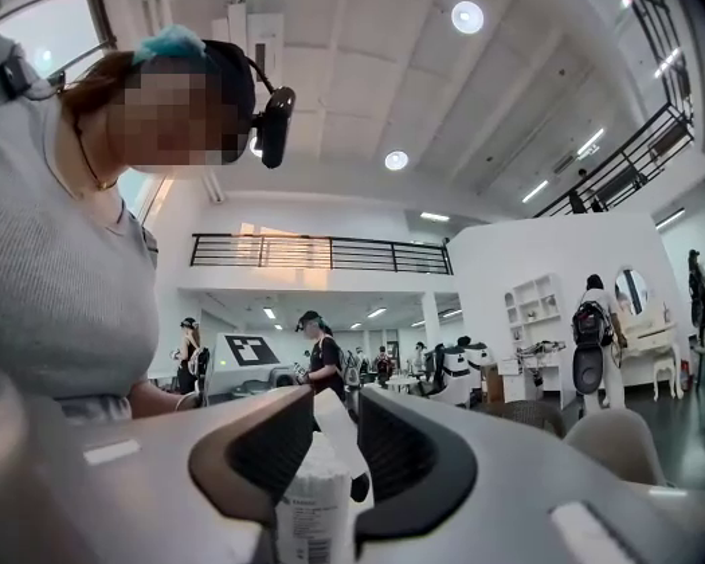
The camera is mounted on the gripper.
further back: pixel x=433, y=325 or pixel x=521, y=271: pixel x=433, y=325
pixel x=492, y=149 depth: 15.2ft
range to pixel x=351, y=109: 12.5ft
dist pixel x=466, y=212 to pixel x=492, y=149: 6.6ft
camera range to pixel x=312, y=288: 12.4ft
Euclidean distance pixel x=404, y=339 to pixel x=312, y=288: 17.5ft
